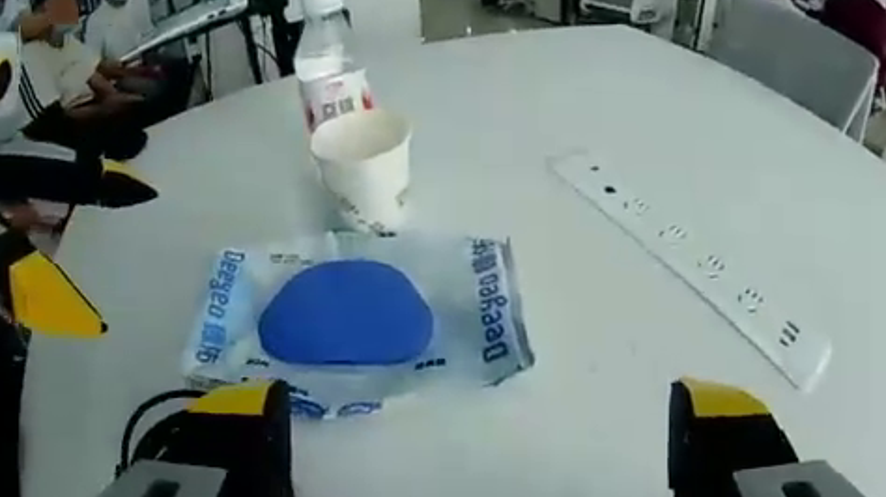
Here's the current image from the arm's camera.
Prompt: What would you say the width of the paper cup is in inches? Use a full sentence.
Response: The real-world width of the paper cup is close to 2.4 inches.

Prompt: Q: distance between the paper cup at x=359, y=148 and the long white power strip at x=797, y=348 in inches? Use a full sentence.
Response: The distance of the paper cup at x=359, y=148 from the long white power strip at x=797, y=348 is about 14.2 inches.

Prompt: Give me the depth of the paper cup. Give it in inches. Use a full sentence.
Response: In camera coordinates, the paper cup has a depth of 11.2 inches.

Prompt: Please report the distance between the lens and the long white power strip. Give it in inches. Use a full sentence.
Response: The long white power strip appears at a camera distance of 8.0 inches.

